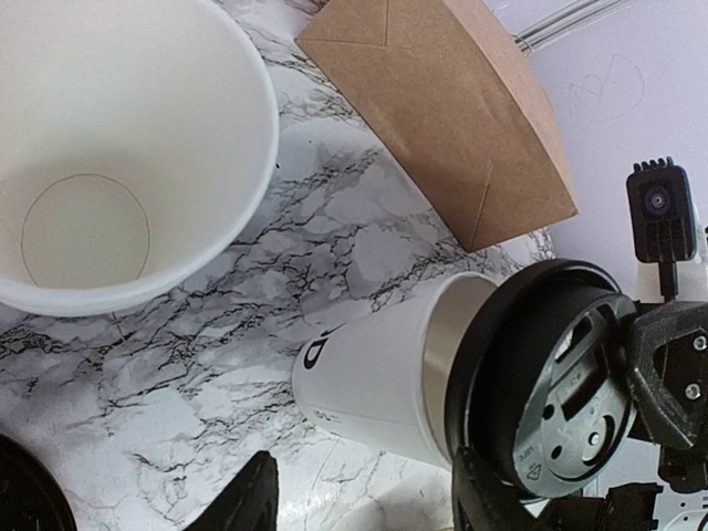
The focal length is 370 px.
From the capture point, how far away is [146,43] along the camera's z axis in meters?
0.08

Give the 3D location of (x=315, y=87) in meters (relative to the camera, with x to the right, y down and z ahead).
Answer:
(-0.037, -0.150, 0.277)

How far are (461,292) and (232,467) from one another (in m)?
0.15

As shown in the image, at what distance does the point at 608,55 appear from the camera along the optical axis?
1.566 ft

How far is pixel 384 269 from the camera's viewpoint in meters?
0.28

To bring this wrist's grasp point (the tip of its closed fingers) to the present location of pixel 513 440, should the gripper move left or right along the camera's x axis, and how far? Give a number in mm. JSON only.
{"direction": "right", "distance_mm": 39}

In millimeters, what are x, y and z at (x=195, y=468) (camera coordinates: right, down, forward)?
(-84, 99, 159)

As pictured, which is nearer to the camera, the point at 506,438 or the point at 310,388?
the point at 506,438

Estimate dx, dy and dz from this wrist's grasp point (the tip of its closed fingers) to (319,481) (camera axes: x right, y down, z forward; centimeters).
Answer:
(-2.6, 7.3, 10.8)

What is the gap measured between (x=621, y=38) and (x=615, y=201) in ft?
0.98

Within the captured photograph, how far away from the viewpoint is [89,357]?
140 millimetres

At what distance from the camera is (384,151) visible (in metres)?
0.31

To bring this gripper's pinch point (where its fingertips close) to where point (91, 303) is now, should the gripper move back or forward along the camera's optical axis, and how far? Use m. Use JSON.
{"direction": "back", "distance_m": 0.042}

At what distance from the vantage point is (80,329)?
0.460ft

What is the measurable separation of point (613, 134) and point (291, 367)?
0.62 m

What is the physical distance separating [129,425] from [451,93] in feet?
0.98

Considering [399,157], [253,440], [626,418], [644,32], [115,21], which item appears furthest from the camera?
[644,32]

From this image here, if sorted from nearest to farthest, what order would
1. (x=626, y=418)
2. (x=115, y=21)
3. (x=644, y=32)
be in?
1. (x=115, y=21)
2. (x=626, y=418)
3. (x=644, y=32)

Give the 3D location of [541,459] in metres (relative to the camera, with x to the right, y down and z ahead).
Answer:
(0.051, 0.053, 0.088)

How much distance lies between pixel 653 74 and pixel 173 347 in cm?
72.9

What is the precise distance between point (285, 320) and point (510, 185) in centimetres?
21.0

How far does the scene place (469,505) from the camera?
0.244 feet

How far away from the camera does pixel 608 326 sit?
9.6 cm

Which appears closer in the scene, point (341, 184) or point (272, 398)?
point (272, 398)

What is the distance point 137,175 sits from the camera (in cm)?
13.9

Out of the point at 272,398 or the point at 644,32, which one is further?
the point at 644,32

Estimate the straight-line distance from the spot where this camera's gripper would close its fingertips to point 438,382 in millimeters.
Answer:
40
